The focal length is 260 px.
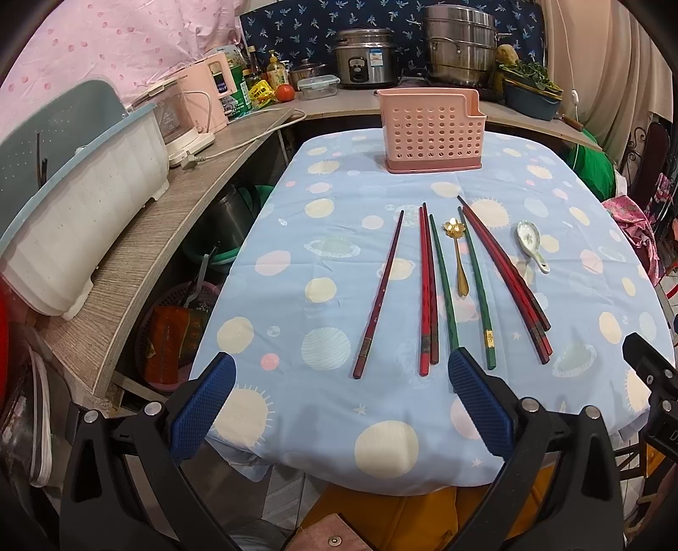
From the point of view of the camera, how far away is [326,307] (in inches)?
10.88

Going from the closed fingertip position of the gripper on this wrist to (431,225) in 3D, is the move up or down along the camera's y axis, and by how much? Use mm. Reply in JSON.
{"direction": "up", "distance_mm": 102}

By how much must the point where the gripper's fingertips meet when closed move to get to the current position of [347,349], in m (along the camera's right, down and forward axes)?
(0.008, 0.036, 0.112)

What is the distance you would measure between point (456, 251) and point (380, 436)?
22.6cm

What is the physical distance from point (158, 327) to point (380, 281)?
39.8 centimetres

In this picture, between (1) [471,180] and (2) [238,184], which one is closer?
(1) [471,180]

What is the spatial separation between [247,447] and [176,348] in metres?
0.32

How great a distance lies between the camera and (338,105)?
678mm

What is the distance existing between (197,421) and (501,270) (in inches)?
12.34

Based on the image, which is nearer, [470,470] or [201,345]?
[470,470]

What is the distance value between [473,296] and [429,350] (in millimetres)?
82

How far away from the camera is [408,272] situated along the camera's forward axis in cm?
29.0

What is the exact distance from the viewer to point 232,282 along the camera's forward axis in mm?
323

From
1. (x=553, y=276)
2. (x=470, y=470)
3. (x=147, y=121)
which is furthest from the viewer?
(x=147, y=121)

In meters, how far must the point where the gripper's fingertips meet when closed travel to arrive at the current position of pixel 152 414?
0.09

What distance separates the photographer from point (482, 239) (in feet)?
0.98

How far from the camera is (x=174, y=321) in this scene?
1.362 ft

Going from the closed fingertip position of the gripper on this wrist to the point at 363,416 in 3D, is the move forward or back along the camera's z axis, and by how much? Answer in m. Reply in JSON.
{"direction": "forward", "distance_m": 0.068}

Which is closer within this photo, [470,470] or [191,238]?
[470,470]

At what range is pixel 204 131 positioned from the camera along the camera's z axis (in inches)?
23.51

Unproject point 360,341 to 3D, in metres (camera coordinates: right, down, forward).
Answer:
(0.020, 0.065, 0.246)

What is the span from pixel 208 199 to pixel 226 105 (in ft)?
1.92

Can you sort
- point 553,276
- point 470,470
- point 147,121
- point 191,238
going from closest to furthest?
point 470,470
point 553,276
point 147,121
point 191,238

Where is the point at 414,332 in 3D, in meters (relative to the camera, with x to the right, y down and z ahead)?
(0.072, 0.056, 0.242)

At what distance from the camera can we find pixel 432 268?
0.28 metres

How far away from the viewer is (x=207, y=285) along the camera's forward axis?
58.2cm

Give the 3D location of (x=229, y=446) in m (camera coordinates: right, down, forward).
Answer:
(-0.110, 0.171, 0.202)
